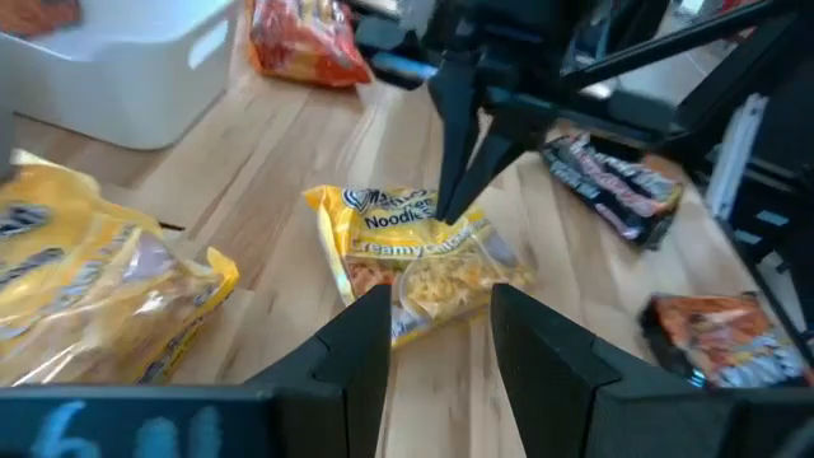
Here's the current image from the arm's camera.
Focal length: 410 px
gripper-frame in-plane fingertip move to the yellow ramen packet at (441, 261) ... Right: 0.008 m, down: 0.044 m
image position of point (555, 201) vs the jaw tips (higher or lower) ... Higher
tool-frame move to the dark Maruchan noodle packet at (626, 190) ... Right: 0.198 m, down: 0.041 m, forward: 0.291 m
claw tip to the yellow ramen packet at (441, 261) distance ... 0.134 m
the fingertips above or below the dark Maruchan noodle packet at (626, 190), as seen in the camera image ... Below
